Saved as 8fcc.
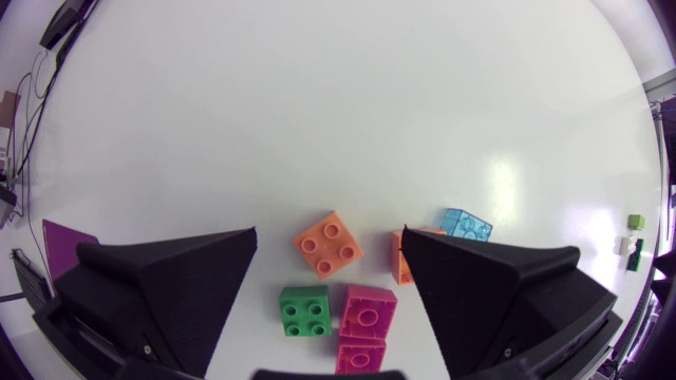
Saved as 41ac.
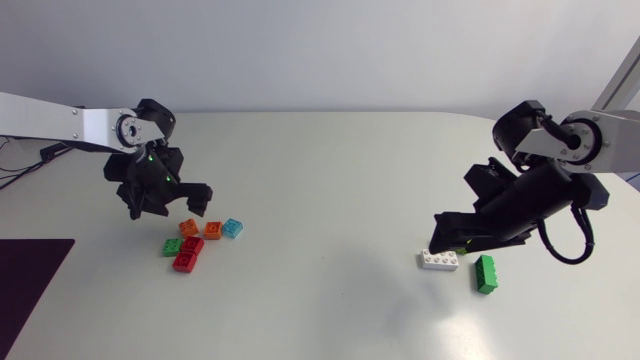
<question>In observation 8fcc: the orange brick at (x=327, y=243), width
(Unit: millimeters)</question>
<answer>32</answer>
